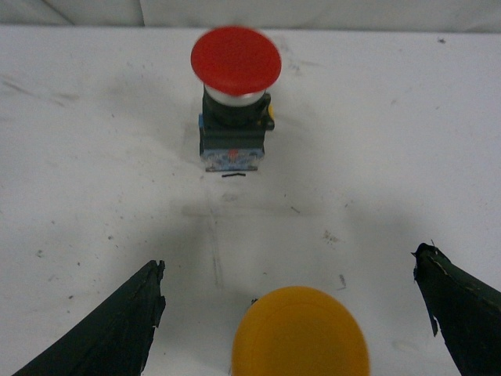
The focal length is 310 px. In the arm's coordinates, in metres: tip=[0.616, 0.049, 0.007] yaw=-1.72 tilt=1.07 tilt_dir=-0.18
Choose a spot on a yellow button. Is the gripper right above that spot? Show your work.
Yellow button: pixel (301, 333)
Spot straight below the gripper: (255, 305)
Gap right in the picture ≈ 0.006 m
Gap up in the picture ≈ -0.021 m
Picture right, in the arm's axes = (cos(yaw), sin(yaw)) = (cos(-1.72), sin(-1.72)) = (-0.149, -0.989)
Picture up, in the arm's axes = (-sin(yaw), cos(yaw)) = (0.989, -0.149)
Move = gap right × picture right + gap up × picture up = 0.006 × (-0.149, -0.989) + (-0.021) × (0.989, -0.149) = (-0.022, -0.003) m
Target = tip + move = (0.616, 0.049) + (-0.022, -0.003) = (0.594, 0.046) m
Distance to move = √((-0.022)² + (-0.003)²) = 0.022 m
Lined up (within 0.02 m)? 0.022 ≥ 0.02, so no
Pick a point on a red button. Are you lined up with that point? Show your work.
Red button: pixel (236, 92)
Spot straight below the gripper: (255, 305)
Gap right in the picture ≈ -0.015 m
Gap up in the picture ≈ 0.069 m
Picture right, in the arm's axes = (cos(yaw), sin(yaw)) = (cos(-1.72), sin(-1.72)) = (-0.149, -0.989)
Picture up, in the arm's axes = (-sin(yaw), cos(yaw)) = (0.989, -0.149)
Move = gap right × picture right + gap up × picture up = -0.015 × (-0.149, -0.989) + 0.069 × (0.989, -0.149) = (0.070, 0.005) m
Target = tip + move = (0.616, 0.049) + (0.070, 0.005) = (0.686, 0.054) m
Distance to move = √(0.070² + 0.005²) = 0.070 m
Lined up (within 0.02 m)? 0.070 ≥ 0.02, so no
